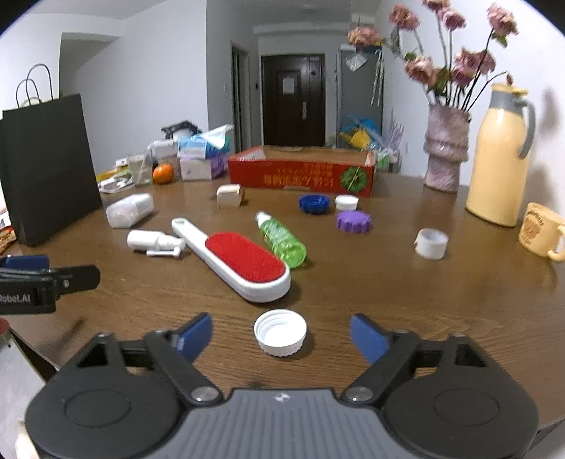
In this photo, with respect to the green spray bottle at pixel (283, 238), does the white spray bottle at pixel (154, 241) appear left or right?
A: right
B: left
B
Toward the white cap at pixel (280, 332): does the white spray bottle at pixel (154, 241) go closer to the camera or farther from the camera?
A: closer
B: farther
A
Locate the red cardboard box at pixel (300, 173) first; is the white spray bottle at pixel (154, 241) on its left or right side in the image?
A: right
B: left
B
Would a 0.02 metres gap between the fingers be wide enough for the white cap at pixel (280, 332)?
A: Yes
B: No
B
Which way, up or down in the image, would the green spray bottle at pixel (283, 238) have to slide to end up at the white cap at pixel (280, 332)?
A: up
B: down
B
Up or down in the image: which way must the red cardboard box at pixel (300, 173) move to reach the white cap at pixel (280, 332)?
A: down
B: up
A
